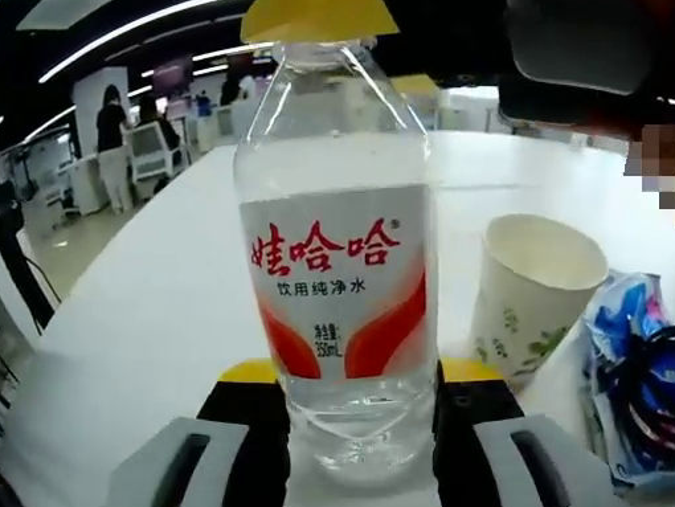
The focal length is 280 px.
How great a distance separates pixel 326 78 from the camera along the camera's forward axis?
63 mm

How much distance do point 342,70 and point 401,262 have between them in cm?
5.2

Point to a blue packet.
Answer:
[621, 351]

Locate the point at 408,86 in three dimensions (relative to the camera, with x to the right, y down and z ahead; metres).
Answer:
(0.027, -0.064, 0.092)

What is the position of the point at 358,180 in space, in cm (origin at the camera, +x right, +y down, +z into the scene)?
(0.4, -1.6, 5.9)

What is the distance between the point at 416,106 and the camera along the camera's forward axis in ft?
8.921

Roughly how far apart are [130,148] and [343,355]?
2.988 metres

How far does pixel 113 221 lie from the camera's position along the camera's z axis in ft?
7.916

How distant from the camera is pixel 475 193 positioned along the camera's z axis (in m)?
0.373

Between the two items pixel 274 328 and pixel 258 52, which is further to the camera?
pixel 258 52

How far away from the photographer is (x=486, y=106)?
8.296 ft

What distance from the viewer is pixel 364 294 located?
0.211 ft

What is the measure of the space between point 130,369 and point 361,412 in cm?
17.1

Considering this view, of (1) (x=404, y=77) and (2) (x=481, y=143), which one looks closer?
(1) (x=404, y=77)

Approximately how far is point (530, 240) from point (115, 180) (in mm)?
3552

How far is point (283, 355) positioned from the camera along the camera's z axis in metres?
0.073

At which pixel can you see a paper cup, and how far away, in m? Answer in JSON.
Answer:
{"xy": [535, 297], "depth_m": 0.088}

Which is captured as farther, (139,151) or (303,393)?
(139,151)

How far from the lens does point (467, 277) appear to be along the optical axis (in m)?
0.216
